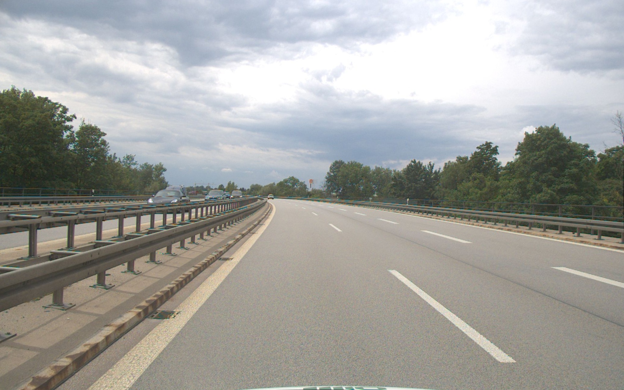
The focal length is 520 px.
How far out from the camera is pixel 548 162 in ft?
173

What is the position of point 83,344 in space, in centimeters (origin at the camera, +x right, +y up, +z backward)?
(-213, -133, -477)

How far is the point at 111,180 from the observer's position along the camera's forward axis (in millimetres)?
70557

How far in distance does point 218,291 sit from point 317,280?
187 cm

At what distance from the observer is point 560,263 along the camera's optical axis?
11578mm

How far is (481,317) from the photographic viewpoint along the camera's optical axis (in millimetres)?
6483

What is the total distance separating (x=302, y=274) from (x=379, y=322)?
396 centimetres

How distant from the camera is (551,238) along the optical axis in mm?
18188

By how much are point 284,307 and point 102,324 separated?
2.36 meters

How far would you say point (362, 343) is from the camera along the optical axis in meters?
5.37

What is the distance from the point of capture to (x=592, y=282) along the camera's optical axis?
29.8 feet

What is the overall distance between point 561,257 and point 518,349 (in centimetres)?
866

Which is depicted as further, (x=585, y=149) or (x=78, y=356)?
(x=585, y=149)

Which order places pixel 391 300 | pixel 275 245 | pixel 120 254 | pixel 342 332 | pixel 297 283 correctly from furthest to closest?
1. pixel 275 245
2. pixel 297 283
3. pixel 391 300
4. pixel 120 254
5. pixel 342 332

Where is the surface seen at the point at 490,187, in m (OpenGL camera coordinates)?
(18.98, 0.49, -57.51)

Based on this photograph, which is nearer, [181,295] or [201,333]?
[201,333]

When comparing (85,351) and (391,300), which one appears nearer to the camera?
(85,351)

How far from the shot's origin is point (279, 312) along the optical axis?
670 cm

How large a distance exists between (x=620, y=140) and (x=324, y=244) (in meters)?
42.0

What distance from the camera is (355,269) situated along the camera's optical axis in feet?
34.9

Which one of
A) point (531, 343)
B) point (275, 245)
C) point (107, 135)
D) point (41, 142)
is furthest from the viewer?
point (107, 135)

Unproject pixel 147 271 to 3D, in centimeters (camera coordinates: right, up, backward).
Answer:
(-284, -127, -876)

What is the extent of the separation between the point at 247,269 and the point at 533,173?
4541 centimetres
